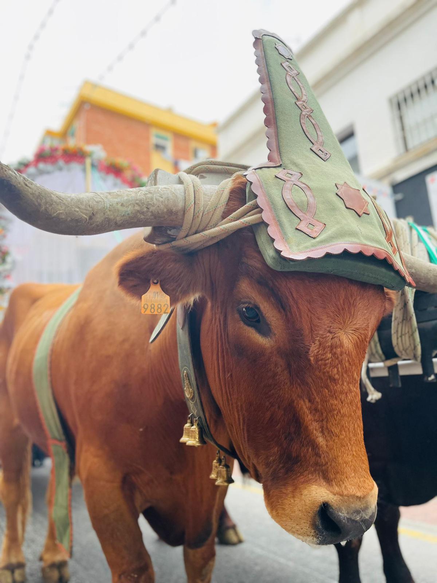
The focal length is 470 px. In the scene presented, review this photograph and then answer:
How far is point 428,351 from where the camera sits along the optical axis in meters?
1.93

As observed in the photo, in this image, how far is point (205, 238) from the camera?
1.56m

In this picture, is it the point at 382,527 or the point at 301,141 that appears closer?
the point at 301,141

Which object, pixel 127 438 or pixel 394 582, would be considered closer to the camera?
pixel 127 438

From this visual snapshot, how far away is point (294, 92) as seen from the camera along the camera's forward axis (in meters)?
1.74

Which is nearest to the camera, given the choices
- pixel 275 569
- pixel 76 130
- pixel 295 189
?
pixel 295 189

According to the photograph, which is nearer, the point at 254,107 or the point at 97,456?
the point at 97,456

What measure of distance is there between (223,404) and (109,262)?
48.2 inches

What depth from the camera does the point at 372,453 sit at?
7.43 ft

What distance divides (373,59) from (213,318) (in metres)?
9.72

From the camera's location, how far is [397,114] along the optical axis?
29.6ft

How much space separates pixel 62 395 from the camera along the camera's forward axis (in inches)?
100

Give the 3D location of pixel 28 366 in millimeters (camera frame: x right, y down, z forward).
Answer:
(-1270, 501, 3127)

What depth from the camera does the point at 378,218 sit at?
162 cm

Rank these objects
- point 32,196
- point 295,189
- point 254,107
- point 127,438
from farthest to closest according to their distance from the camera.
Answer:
point 254,107 → point 127,438 → point 295,189 → point 32,196

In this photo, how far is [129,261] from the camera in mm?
1700

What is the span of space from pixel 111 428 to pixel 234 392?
77 cm

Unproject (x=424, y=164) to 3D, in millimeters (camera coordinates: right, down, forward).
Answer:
(3665, -2263, 8336)

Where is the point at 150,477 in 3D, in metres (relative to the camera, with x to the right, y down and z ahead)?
(-0.30, 0.82, 2.07)

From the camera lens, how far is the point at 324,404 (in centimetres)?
136

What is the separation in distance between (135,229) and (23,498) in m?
2.85

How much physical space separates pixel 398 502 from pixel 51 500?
75.0 inches

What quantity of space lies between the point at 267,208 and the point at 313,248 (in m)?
0.22
